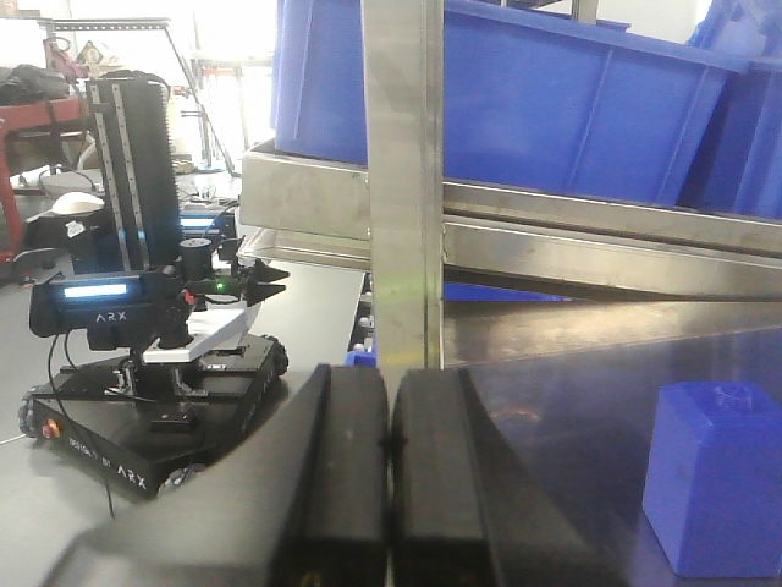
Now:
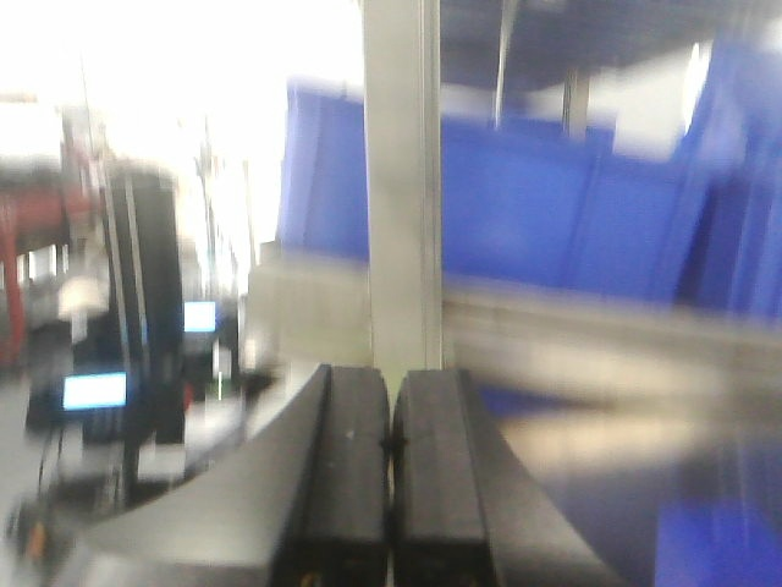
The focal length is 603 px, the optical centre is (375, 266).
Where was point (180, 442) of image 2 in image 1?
[184, 344]
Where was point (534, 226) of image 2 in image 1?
[541, 116]
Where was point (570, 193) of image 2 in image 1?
[580, 79]
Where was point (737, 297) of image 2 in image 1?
[747, 188]
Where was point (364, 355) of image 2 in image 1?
[362, 251]
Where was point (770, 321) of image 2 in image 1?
[779, 212]
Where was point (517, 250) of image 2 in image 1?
[522, 141]
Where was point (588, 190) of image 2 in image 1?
[599, 75]
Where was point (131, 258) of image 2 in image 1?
[123, 161]
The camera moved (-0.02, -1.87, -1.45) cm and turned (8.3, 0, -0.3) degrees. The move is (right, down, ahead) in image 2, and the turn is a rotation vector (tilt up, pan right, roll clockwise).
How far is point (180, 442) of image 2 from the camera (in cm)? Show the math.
Match in image 1: (184, 344)
Lens distortion: small
With the camera's turn undone = (184, 344) rotated by (-8.3, 0, 0.3) degrees = (178, 434)
Parallax in y = 434 − 442 = -8 px, too small to triangulate
Depth by eye ≈ 119.9 cm
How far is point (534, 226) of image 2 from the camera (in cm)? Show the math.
Match in image 1: (541, 116)
Lens distortion: small
With the camera's turn undone = (541, 116) rotated by (-8.3, 0, 0.3) degrees = (537, 207)
Parallax in y = 207 − 226 = -19 px
Pixels from centre = 207 − 266 = -59 px
Depth = (focal length × move down − pixels from centre × move ahead) / parallax = (603 × (-1.87) − (-59) × (-1.45)) / (-19) = (-1127.61 − 85.55) / (-19) = -1213.16 / (-19) = 63.9 cm
